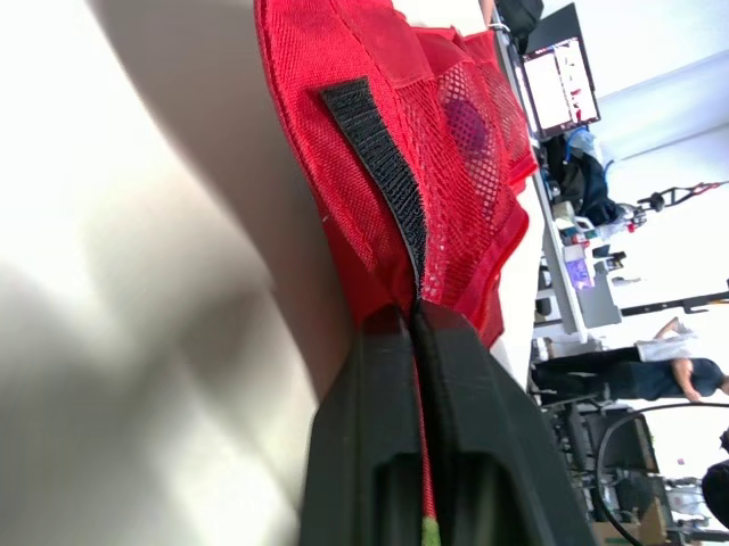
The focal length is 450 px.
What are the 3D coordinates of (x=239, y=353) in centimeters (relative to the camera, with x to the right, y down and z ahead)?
(-3.0, 1.8, 10.4)

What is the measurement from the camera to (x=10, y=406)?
0.236ft

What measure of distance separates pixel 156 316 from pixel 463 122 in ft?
0.436

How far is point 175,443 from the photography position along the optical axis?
0.087 metres

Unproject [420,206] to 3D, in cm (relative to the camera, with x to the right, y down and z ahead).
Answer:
(1.4, -1.7, 11.1)

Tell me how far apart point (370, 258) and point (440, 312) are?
0.025 meters

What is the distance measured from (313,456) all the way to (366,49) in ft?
0.434

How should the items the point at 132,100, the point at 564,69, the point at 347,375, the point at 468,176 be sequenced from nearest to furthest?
1. the point at 347,375
2. the point at 132,100
3. the point at 468,176
4. the point at 564,69

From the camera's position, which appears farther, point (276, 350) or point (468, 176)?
point (468, 176)

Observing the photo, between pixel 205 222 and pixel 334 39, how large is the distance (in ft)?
0.219

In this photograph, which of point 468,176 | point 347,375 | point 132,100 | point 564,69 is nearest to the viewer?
point 347,375

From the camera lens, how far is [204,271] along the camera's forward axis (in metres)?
0.102

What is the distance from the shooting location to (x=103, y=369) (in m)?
0.081

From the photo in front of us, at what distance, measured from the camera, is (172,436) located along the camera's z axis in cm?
8.7

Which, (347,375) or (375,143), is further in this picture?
(375,143)

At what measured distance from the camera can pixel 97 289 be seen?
83 millimetres

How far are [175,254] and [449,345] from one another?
0.206ft

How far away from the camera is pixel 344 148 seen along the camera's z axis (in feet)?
0.352

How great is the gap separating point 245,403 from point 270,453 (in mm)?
14

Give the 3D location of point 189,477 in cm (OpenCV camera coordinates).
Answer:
(-3.5, 4.0, 8.8)

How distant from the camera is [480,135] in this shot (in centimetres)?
17.3

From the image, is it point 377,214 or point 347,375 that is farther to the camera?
point 377,214

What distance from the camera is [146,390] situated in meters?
0.086
